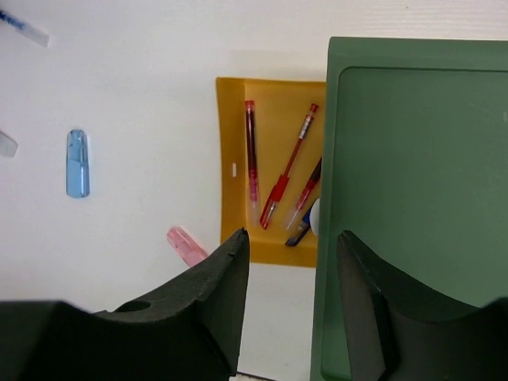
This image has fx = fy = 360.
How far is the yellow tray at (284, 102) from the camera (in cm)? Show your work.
True span ≈ 20.0 cm
Opposite edges: (262, 262), (271, 80)
Span in pixels = √((271 − 262)² + (262 − 80)²) = 182 px
Depth = focal length × true span / span in pixels = 360 × 20.0 / 182 = 39.6 cm
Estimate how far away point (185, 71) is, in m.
0.403
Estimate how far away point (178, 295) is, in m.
0.081
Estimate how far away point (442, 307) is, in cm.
7.1
